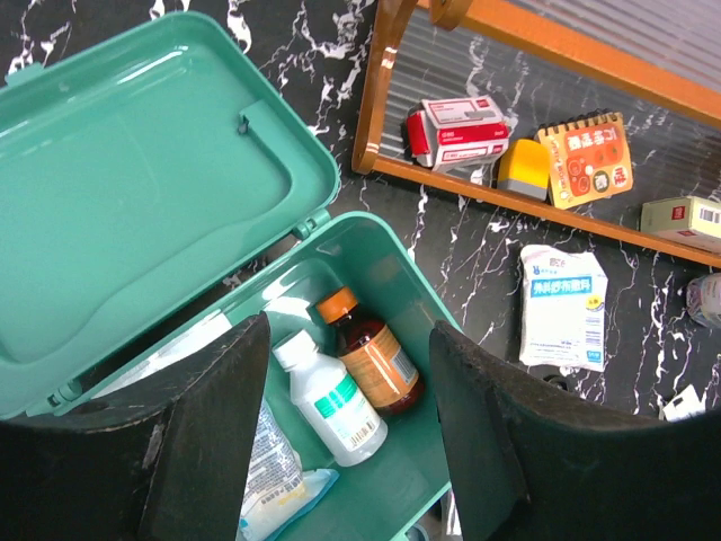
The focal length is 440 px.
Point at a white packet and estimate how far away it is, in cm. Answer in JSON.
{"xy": [564, 284], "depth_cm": 40.8}
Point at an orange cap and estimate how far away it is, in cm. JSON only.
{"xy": [336, 304], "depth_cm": 32.2}
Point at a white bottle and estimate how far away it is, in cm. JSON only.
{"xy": [327, 395], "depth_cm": 30.3}
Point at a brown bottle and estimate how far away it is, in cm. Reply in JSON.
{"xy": [374, 357], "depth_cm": 31.7}
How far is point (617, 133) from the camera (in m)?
0.441
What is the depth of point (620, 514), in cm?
4.9
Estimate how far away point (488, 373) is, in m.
0.095
